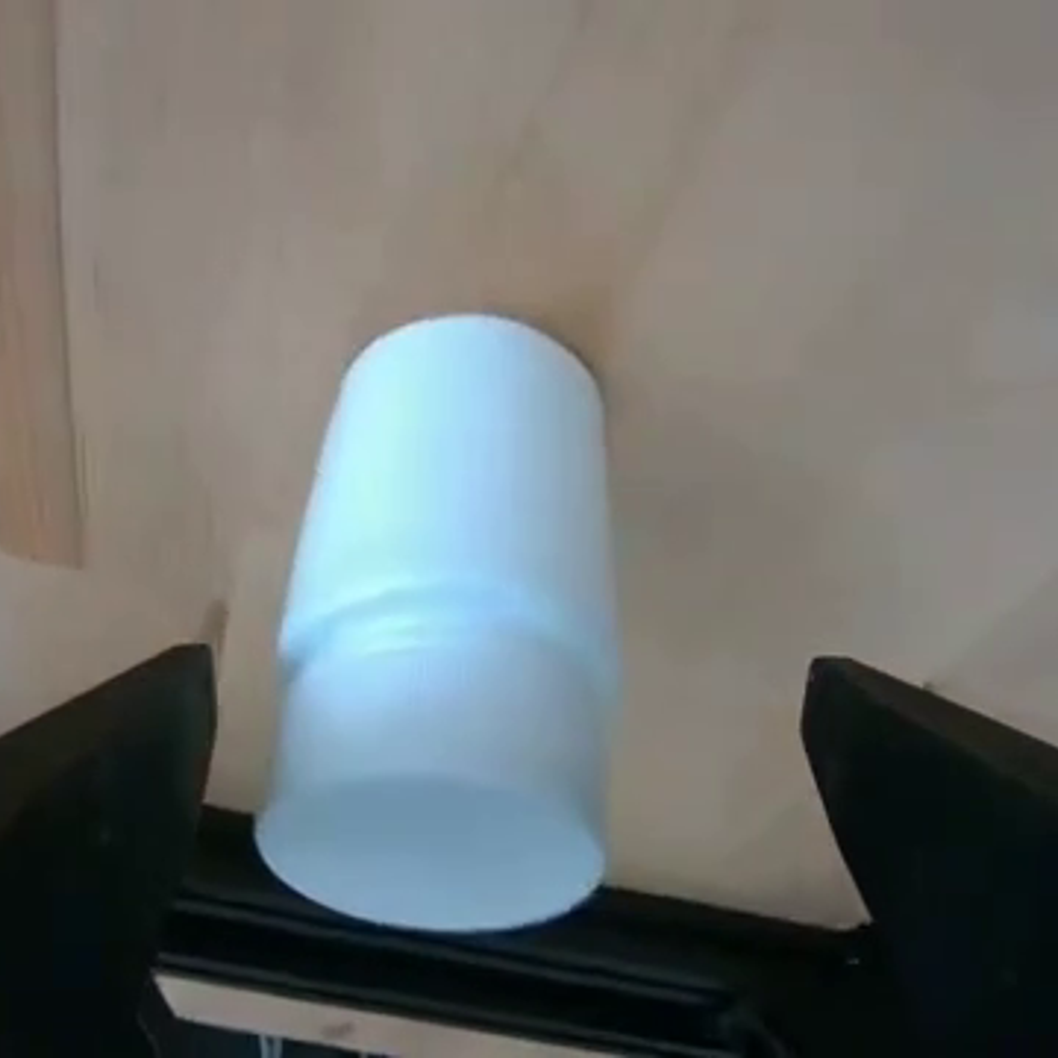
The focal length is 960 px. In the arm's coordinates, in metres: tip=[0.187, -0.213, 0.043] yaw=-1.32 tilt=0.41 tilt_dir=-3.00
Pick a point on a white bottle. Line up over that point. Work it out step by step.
White bottle: at (445, 636)
Going straight down, the gripper lands at: (524, 702)
Error right in the image ≈ -0.009 m
Error up in the image ≈ 0.018 m
Image right, in the arm's axes = (cos(yaw), sin(yaw)) = (cos(-1.32), sin(-1.32)) = (0.248, -0.969)
Image up, in the arm's axes = (-sin(yaw), cos(yaw)) = (0.969, 0.248)
Move = error right × image right + error up × image up = -0.009 × (0.248, -0.969) + 0.018 × (0.969, 0.248) = (0.015, 0.013) m
Target = tip + move = (0.187, -0.213) + (0.015, 0.013) = (0.202, -0.200) m
Distance to move = √(0.015² + 0.013²) = 0.01985 m
Lined up already (within 0.02 m)? 0.01985 < 0.02, so yes
